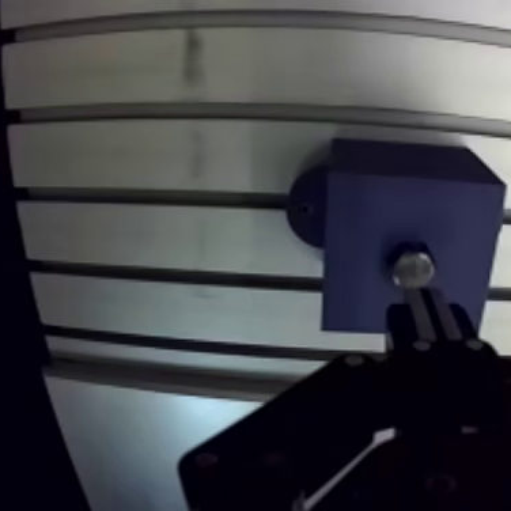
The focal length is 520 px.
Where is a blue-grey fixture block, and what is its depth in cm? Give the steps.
Location: (412, 192)
Opposite edges: (325, 234), (495, 243)
Size in the image = √((495 − 325)² + (243 − 234)²) = 170 px
Physical size ≈ 7.3 cm
Depth = focal length × physical size / size in the image = 520 × 7.3 / 170 = 22.3 cm
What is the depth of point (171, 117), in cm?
27.0
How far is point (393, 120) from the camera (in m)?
0.272
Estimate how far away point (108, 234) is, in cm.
29.7
